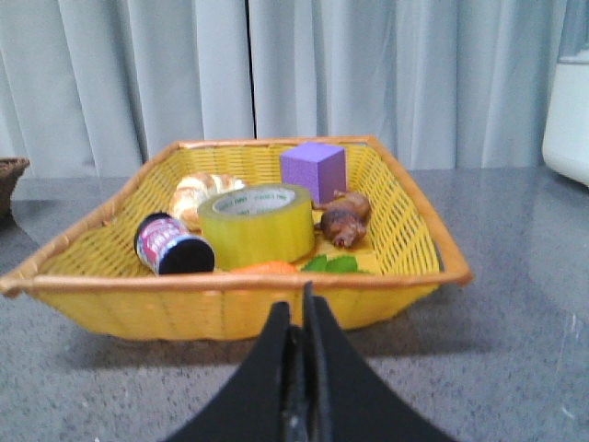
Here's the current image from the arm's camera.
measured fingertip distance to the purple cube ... 42.1cm.
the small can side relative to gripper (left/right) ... Left.
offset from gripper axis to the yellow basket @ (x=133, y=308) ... 10.3cm left, 8.7cm down.
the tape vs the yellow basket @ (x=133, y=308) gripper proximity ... The yellow basket.
